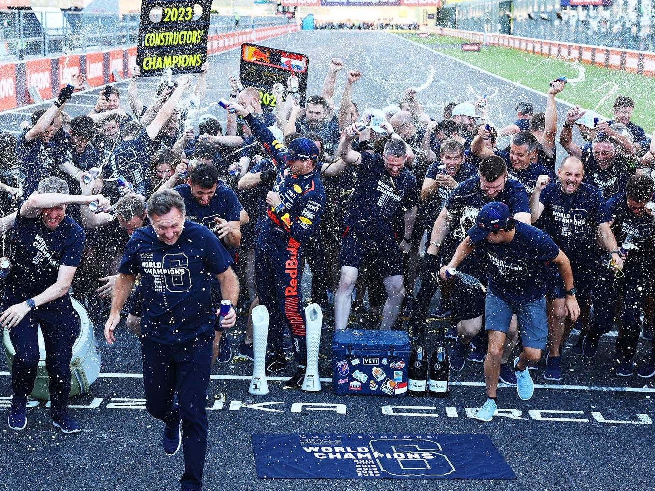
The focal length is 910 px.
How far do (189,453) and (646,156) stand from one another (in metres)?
6.24

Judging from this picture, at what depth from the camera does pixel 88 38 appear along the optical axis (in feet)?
108

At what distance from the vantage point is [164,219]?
233 inches

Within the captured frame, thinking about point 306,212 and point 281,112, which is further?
point 281,112

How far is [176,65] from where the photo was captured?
1240cm

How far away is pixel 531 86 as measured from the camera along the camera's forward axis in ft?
121

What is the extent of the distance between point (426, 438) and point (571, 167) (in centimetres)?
290

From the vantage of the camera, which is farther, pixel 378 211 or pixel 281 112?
pixel 281 112

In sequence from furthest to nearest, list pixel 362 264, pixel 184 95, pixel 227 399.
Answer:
pixel 184 95
pixel 362 264
pixel 227 399

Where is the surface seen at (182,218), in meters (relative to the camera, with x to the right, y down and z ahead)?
(-0.96, -0.18, 6.00)

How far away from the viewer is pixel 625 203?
8.78 metres

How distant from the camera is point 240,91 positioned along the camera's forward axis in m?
10.6

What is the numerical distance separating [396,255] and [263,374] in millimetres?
1823

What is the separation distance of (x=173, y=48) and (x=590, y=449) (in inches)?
310

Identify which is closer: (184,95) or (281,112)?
(281,112)

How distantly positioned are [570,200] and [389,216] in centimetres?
169

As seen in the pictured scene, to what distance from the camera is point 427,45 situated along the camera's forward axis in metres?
76.4

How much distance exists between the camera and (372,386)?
795 cm

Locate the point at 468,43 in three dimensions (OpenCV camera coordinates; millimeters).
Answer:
(10862, -15618, 71244)

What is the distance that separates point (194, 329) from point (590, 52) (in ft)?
131

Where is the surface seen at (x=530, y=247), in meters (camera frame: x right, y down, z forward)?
(1.62, 0.01, 7.40)

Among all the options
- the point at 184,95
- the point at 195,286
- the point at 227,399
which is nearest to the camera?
the point at 195,286

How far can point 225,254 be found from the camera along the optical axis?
20.5ft
